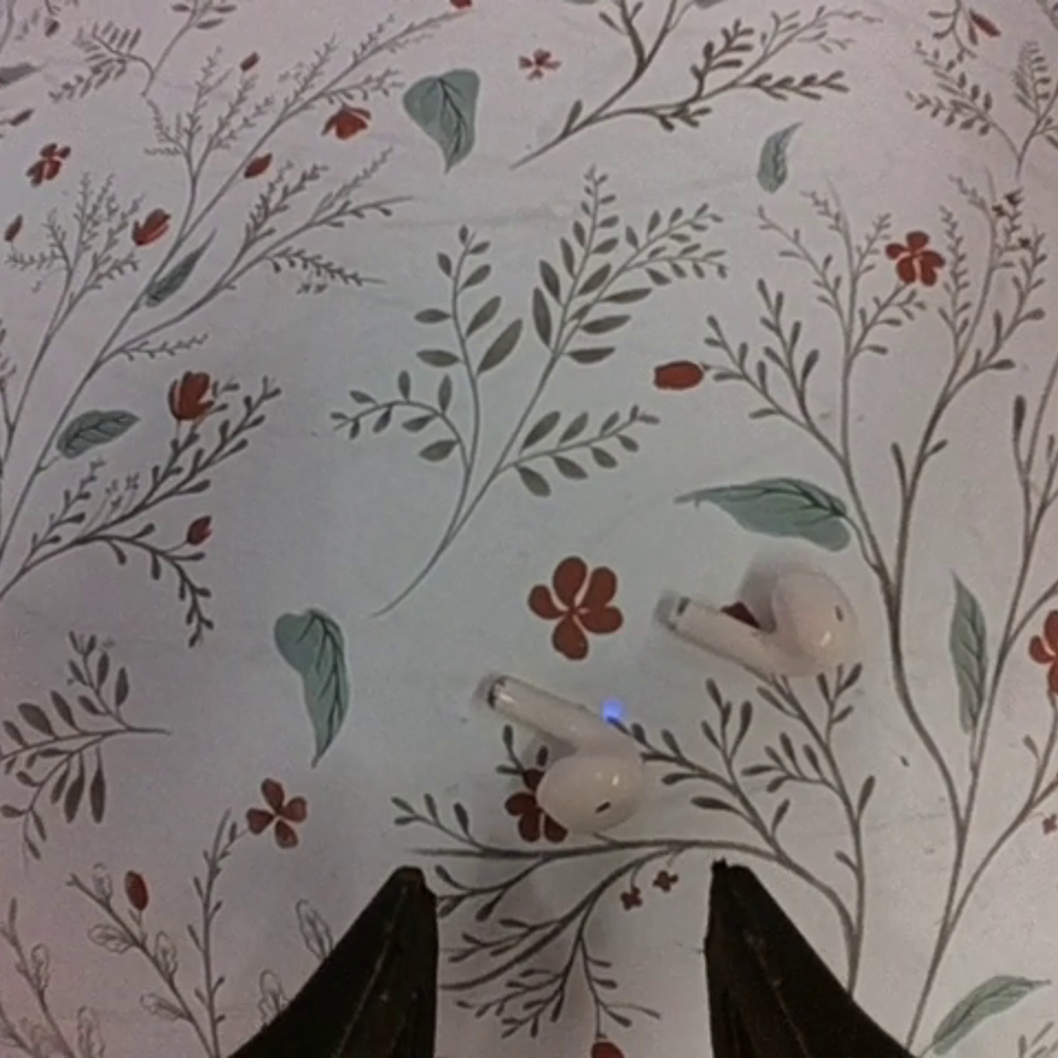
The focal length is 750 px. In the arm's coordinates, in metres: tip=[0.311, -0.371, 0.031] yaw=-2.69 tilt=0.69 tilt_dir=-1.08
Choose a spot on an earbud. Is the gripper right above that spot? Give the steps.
Earbud: pixel (589, 792)
Spot straight below the gripper: (578, 858)
Error right in the image ≈ 0.002 m
Error up in the image ≈ 0.013 m
Image right, in the arm's axes = (cos(yaw), sin(yaw)) = (cos(-2.69), sin(-2.69)) = (-0.900, -0.436)
Image up, in the arm's axes = (-sin(yaw), cos(yaw)) = (0.436, -0.900)
Move = error right × image right + error up × image up = 0.002 × (-0.900, -0.436) + 0.013 × (0.436, -0.900) = (0.004, -0.013) m
Target = tip + move = (0.311, -0.371) + (0.004, -0.013) = (0.315, -0.384) m
Length of the move = √(0.004² + (-0.013)²) = 0.014 m
Lined up (within 0.02 m)? 0.014 < 0.02, so yes
